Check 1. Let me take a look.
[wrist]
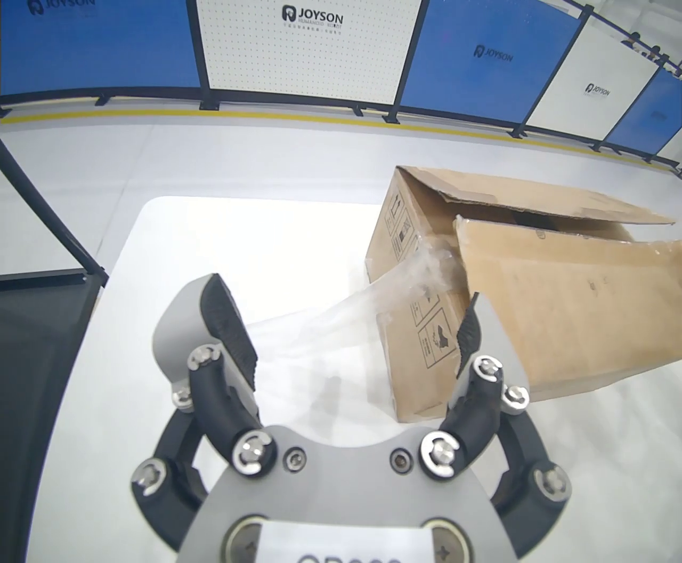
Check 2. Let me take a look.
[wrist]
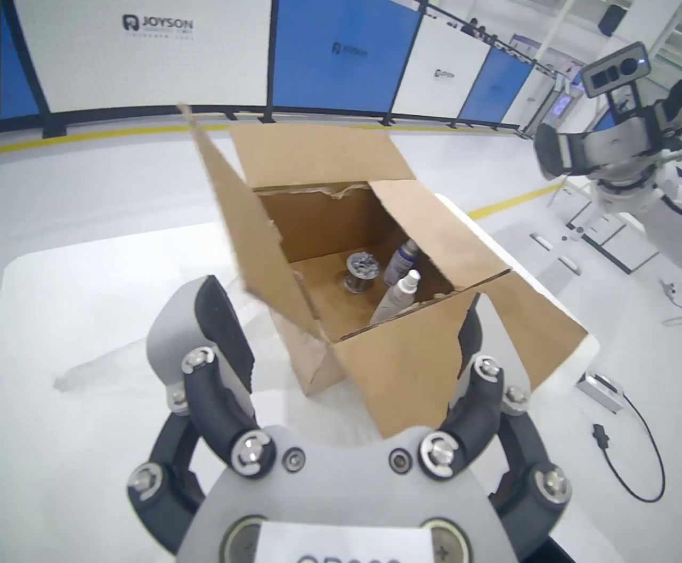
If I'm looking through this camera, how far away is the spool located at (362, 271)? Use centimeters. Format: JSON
{"answer_cm": 42}

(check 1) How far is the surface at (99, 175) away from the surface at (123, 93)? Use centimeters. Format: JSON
{"answer_cm": 89}

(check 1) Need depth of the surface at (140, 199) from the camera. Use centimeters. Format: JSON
{"answer_cm": 123}

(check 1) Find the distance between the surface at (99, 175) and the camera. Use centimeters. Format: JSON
{"answer_cm": 128}

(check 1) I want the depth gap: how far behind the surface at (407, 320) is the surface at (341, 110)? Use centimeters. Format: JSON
{"answer_cm": 188}

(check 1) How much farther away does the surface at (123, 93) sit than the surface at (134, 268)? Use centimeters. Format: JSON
{"answer_cm": 133}

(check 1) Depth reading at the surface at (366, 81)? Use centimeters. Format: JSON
{"answer_cm": 192}

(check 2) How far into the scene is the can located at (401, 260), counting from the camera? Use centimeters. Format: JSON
{"answer_cm": 44}

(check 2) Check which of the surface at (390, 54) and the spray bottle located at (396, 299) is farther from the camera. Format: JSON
{"answer": "surface at (390, 54)"}

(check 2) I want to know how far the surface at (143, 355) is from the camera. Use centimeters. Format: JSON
{"answer_cm": 32}

